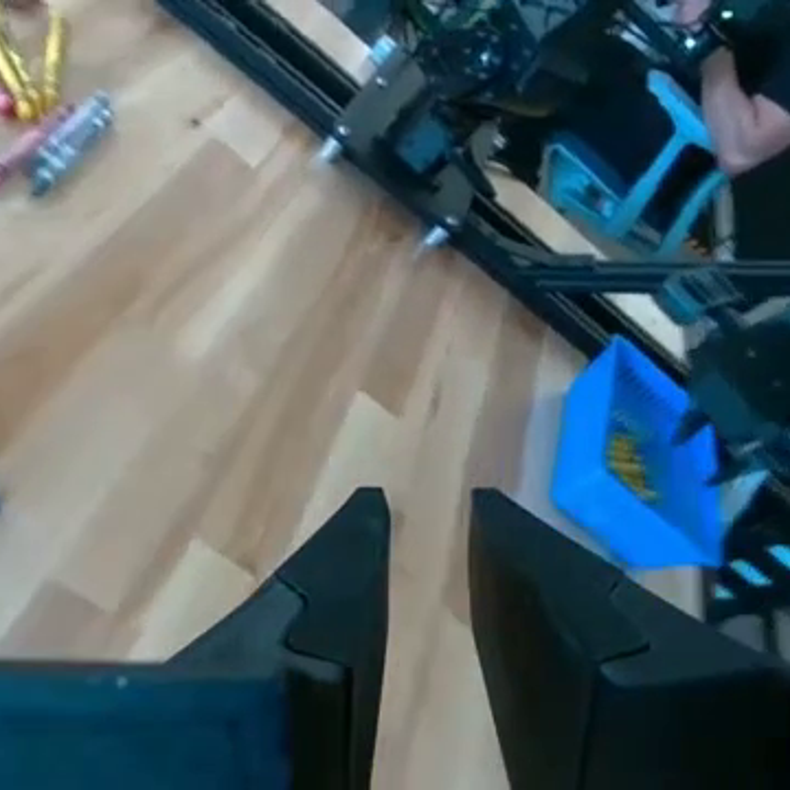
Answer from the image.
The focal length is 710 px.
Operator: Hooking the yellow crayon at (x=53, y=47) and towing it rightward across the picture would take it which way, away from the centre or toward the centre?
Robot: toward the centre
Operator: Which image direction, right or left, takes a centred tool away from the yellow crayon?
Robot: right
